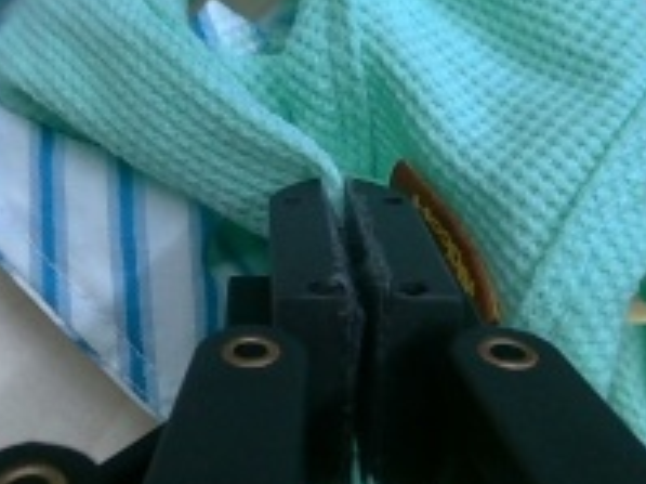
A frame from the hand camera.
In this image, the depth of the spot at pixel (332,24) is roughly 13.0 cm.
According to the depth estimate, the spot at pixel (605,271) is 10.3 cm from the camera.
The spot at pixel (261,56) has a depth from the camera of 13.5 cm.
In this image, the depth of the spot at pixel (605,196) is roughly 10.7 cm.
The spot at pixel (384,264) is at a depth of 8.6 cm.
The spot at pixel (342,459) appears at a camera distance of 8.3 cm.
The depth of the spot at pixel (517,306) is 10.0 cm.
